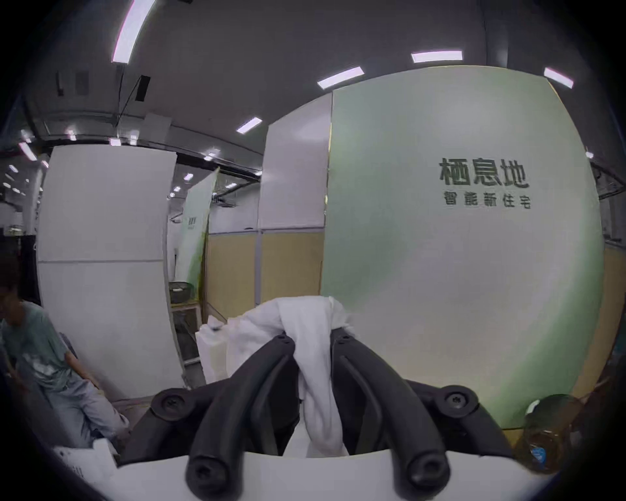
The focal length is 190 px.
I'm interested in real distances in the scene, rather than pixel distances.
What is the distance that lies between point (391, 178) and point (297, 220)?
1.397 ft

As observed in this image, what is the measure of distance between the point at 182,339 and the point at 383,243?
265.1 centimetres

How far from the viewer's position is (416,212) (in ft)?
1.622

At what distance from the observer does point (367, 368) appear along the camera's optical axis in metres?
0.065

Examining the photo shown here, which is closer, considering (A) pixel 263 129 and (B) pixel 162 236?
(B) pixel 162 236

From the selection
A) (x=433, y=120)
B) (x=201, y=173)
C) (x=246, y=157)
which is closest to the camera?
(x=433, y=120)

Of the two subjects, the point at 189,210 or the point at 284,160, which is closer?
the point at 284,160

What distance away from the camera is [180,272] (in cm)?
191.9

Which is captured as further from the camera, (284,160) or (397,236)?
(284,160)

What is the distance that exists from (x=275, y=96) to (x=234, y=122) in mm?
1772

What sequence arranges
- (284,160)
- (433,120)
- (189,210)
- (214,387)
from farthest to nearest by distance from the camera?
(189,210) > (284,160) > (433,120) > (214,387)

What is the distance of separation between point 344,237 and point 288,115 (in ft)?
2.711

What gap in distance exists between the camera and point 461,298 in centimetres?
39.7

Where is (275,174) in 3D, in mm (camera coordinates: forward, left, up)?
(923, 197, 406)

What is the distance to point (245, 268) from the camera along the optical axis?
1.043 meters

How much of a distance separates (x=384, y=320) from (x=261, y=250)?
26.66 inches

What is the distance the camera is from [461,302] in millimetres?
396

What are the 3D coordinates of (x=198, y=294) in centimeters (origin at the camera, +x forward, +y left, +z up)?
(158.9, 113.6, -43.6)

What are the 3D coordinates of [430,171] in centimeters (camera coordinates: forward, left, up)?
(46.5, -36.3, 24.4)

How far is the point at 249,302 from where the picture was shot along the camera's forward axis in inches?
39.71

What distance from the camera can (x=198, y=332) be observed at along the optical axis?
2.254 ft

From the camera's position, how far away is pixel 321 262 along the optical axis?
0.691 m

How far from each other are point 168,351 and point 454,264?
1.771 m
